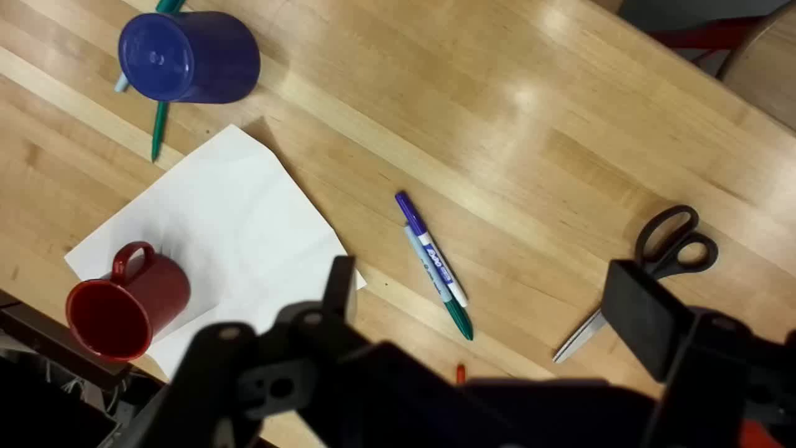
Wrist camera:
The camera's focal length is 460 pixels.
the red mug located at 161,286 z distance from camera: 47.1 cm
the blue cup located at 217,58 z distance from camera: 36.1 cm
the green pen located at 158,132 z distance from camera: 45.2 cm
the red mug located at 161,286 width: 7.4 cm
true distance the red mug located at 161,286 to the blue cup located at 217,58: 24.6 cm
